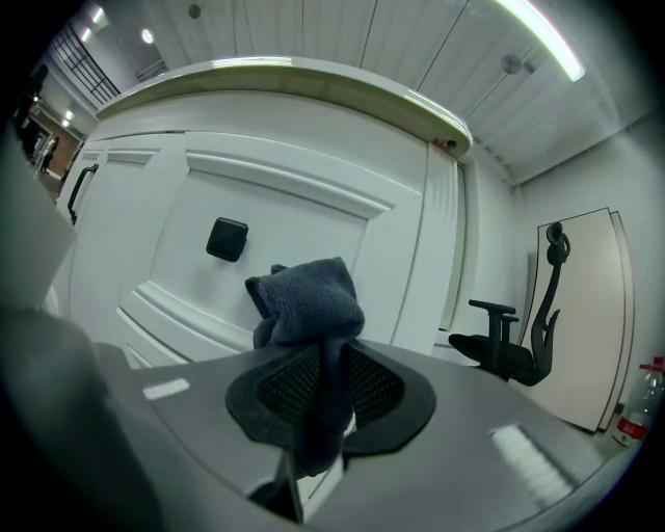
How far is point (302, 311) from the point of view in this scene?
0.094 meters

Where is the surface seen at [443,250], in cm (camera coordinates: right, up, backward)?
(10.6, 1.1, -13.6)

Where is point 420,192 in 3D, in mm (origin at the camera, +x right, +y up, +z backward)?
(86, 71, -140)

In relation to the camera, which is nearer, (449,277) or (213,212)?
(213,212)

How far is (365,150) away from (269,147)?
0.305ft

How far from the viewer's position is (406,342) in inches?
4.85

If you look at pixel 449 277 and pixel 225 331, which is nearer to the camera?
pixel 225 331

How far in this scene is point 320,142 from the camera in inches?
5.10

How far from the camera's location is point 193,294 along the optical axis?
105mm

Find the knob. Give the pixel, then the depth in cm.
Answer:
(225,240), 9.9 cm

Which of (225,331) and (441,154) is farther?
(441,154)

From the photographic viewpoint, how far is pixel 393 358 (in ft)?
0.236

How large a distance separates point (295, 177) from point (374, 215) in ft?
0.246

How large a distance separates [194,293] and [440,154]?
0.306 meters

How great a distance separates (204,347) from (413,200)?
0.752ft

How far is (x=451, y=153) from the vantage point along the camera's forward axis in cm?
15.5

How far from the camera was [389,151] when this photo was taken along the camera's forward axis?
141mm

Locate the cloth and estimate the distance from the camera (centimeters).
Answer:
(307, 296), 9.5 centimeters

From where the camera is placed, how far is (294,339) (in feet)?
0.308
